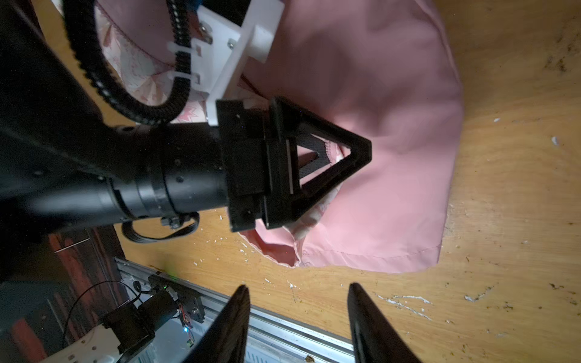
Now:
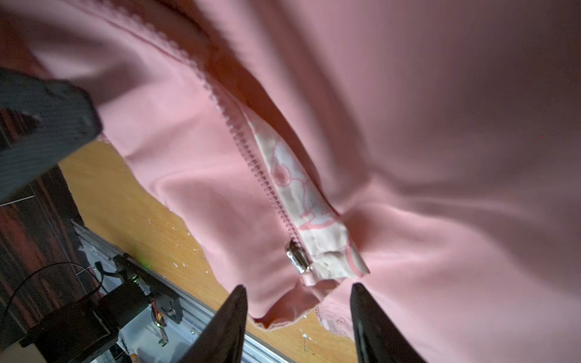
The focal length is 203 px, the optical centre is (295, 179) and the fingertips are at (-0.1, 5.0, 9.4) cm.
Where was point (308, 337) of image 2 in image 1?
[293, 286]
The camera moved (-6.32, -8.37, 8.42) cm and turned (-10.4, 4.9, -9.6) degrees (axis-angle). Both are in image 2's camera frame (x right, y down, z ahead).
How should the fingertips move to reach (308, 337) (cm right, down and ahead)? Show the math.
In image 1: (293, 286)
Lens distortion: small
Corrected for the turn = (293, 286) rotated by (10.4, -4.9, 9.6) degrees = (263, 240)
Parallax in y = 240 − 337 = -97 px
Pixels from centre = 240 − 179 = 61 px
Depth = (focal length × move down − pixels from centre × move ahead) / parallax = (203 × (-8.37) − 61 × 8.42) / (-97) = (-1699.11 − 513.62) / (-97) = -2212.73 / (-97) = 22.8 cm
Right of the camera ≈ 1.4 cm
Down from the camera ≈ 16.6 cm
Offset = (right, down, depth) − fingertips = (1.4, 16.6, 22.8) − (-0.1, 5.0, 9.4) = (1.5, 11.6, 13.4) cm
Would the fingertips close on that exact spot? no
